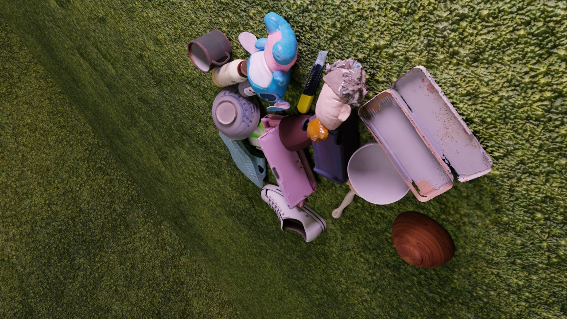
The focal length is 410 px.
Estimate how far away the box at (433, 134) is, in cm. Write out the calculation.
Edge pixels: (394, 81), (465, 181)
True span parallel to the image plane ~ 21.9 cm
Span in pixels = sqrt((465 - 394)**2 + (181 - 81)**2) = 123 px
Depth = focal length * true span / span in pixels = 410 * 21.9 / 123 = 73.0 cm
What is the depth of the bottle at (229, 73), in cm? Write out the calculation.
Edge pixels: (213, 69), (247, 60)
True span parallel to the image plane ~ 8.9 cm
Span in pixels = sqrt((247 - 213)**2 + (69 - 60)**2) = 35 px
Depth = focal length * true span / span in pixels = 410 * 8.9 / 35 = 104.3 cm
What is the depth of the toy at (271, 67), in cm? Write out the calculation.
Edge pixels: (265, 14), (286, 109)
True span parallel to the image plane ~ 21.0 cm
Span in pixels = sqrt((286 - 265)**2 + (109 - 14)**2) = 97 px
Depth = focal length * true span / span in pixels = 410 * 21.0 / 97 = 88.8 cm
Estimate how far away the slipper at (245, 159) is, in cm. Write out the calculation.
Edge pixels: (219, 133), (265, 176)
True span parallel to the image plane ~ 19.4 cm
Span in pixels = sqrt((265 - 219)**2 + (176 - 133)**2) = 63 px
Depth = focal length * true span / span in pixels = 410 * 19.4 / 63 = 126.3 cm
